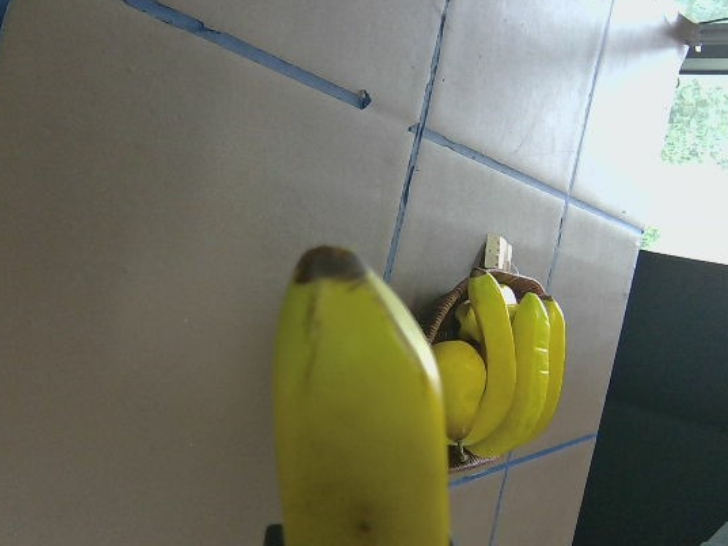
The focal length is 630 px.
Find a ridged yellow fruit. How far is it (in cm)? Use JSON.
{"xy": [360, 429], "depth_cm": 13.7}
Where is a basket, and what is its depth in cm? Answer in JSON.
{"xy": [442, 328], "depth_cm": 65.2}
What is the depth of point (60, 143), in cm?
36.1
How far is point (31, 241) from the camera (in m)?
0.36
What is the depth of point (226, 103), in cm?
44.1
